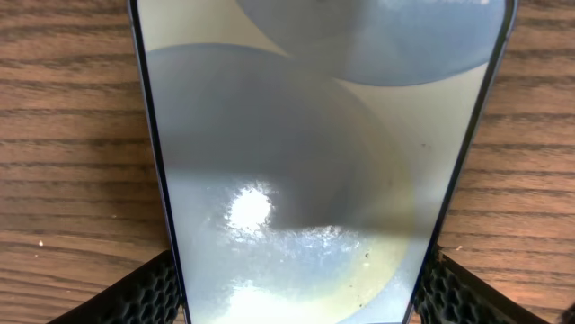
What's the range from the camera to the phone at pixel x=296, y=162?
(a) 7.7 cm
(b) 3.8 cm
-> (a) 7.7 cm
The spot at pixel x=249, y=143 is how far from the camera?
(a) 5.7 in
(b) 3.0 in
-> (b) 3.0 in
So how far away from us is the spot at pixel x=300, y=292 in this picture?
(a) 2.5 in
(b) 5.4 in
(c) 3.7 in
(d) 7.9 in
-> (c) 3.7 in
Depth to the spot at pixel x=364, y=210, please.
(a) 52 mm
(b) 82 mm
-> (b) 82 mm
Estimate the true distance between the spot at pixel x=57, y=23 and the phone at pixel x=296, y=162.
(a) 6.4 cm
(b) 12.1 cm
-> (a) 6.4 cm
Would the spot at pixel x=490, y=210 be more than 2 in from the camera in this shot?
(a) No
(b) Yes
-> (b) Yes
